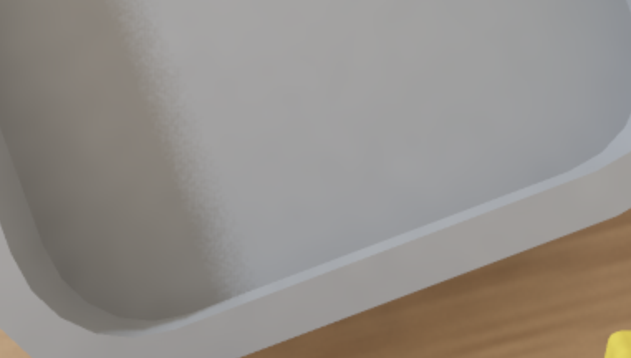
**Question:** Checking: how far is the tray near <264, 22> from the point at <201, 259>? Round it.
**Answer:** 4 cm

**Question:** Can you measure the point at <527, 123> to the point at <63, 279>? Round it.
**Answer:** 7 cm

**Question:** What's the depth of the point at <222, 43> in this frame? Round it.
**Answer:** 16 cm

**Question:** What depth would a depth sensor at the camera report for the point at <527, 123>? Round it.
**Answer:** 16 cm

